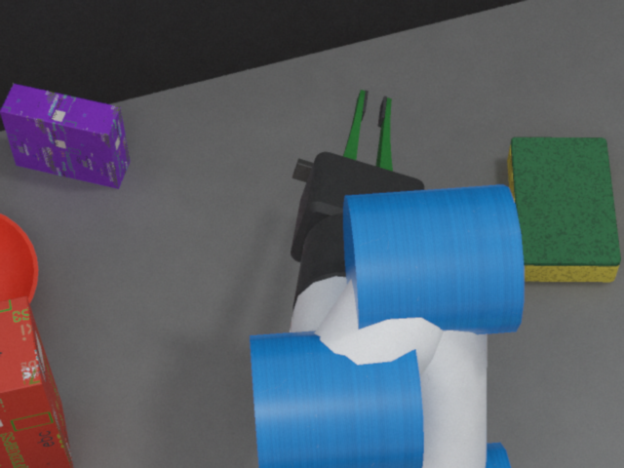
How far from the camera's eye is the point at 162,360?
1.065m

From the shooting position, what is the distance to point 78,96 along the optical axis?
140.5 centimetres

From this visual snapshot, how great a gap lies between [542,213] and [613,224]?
53mm

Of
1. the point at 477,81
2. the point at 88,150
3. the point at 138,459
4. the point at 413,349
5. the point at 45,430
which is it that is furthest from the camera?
the point at 477,81

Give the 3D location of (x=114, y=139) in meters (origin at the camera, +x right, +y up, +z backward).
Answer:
(-0.148, 0.070, -1.102)

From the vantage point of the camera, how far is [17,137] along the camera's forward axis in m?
1.121

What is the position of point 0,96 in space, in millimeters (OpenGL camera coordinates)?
(-289, 128, -1370)

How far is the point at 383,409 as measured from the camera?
74.0cm

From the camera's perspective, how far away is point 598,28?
1.231 metres

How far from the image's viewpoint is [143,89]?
4.682ft

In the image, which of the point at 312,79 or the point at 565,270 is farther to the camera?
the point at 312,79

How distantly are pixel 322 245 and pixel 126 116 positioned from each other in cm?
38.5

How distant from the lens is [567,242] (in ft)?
3.557

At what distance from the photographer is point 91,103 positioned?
1099mm

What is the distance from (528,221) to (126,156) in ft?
1.027

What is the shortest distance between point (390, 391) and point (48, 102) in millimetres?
464

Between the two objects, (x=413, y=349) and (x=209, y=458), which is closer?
(x=413, y=349)

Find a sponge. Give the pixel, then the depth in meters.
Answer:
(565,209), 1.100 meters
